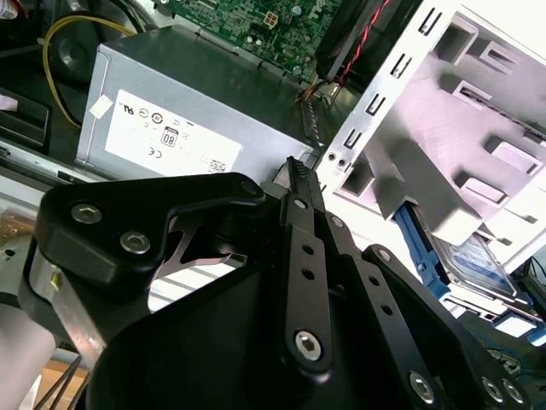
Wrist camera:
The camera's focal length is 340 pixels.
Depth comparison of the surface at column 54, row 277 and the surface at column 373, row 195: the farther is the surface at column 373, row 195.
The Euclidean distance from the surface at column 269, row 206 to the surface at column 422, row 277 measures 0.22 meters.
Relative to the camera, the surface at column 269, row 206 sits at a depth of 0.12 meters.
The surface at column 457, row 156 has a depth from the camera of 0.37 meters.
